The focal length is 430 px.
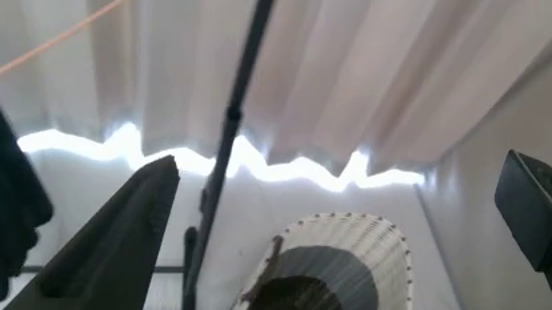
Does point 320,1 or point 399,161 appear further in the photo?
point 399,161

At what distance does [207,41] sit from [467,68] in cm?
72.3

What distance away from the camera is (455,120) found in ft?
4.463

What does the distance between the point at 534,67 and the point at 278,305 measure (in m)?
1.006

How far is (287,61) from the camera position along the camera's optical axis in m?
1.173

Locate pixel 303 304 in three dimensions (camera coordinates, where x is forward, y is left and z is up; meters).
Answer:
(1.018, -0.068, -0.361)

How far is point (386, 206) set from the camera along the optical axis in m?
1.555

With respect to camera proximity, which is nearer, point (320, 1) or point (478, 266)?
point (320, 1)

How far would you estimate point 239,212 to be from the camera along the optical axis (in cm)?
137.8

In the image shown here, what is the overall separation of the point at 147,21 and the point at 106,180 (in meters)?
0.534

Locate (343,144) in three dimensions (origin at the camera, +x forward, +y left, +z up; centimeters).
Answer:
(142.7, -22.8, 3.4)

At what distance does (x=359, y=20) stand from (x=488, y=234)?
2.693ft

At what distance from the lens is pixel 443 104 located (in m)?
1.311

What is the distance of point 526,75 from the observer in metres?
1.250

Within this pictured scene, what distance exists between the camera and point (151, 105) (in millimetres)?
1242

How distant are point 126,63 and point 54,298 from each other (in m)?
1.153

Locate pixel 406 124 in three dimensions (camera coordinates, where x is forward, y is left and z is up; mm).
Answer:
(1364, -421, 98)

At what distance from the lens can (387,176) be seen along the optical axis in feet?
5.283

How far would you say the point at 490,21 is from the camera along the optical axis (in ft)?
3.513

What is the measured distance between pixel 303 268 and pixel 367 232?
171 millimetres

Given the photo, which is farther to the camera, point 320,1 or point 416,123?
point 416,123
